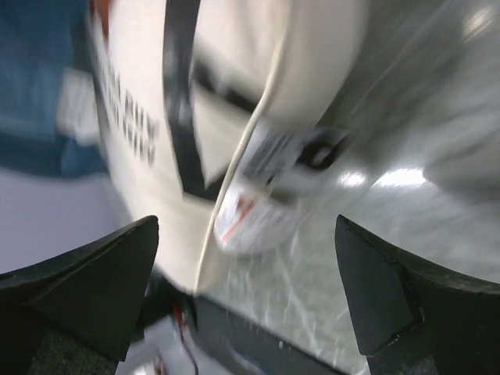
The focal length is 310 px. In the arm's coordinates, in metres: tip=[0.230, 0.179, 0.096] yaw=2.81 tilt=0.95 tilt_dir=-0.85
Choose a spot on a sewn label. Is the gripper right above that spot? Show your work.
Sewn label: pixel (273, 180)
Where the gripper would land: (349, 177)
Gap right in the image ~ 0.001 m
Gap up in the image ~ 0.019 m
Image right, in the arm's axes = (cos(yaw), sin(yaw)) = (cos(2.81), sin(2.81)) = (-0.946, 0.326)
Image up, in the arm's axes = (-sin(yaw), cos(yaw)) = (-0.326, -0.946)
Move = gap right * image right + gap up * image up = 0.001 * (-0.946, 0.326) + 0.019 * (-0.326, -0.946) = (-0.007, -0.018) m
New position = tip + move = (0.230, 0.179) + (-0.007, -0.018) = (0.223, 0.161) m
Distance to move = sqrt((-0.007)**2 + (-0.018)**2) = 0.019 m
Lined up (within 0.02 m)? 0.019 < 0.02, so yes
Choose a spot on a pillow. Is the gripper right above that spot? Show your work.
Pillow: pixel (227, 32)
Where the gripper would land: (349, 177)
Gap right in the image ~ -0.003 m
Gap up in the image ~ 0.083 m
Image right, in the arm's axes = (cos(yaw), sin(yaw)) = (cos(2.81), sin(2.81)) = (-0.946, 0.326)
Image up, in the arm's axes = (-sin(yaw), cos(yaw)) = (-0.326, -0.946)
Move = gap right * image right + gap up * image up = -0.003 * (-0.946, 0.326) + 0.083 * (-0.326, -0.946) = (-0.024, -0.079) m
New position = tip + move = (0.230, 0.179) + (-0.024, -0.079) = (0.206, 0.100) m
Distance to move = sqrt((-0.024)**2 + (-0.079)**2) = 0.083 m
Lined up (within 0.02 m)? 0.083 >= 0.02, so no
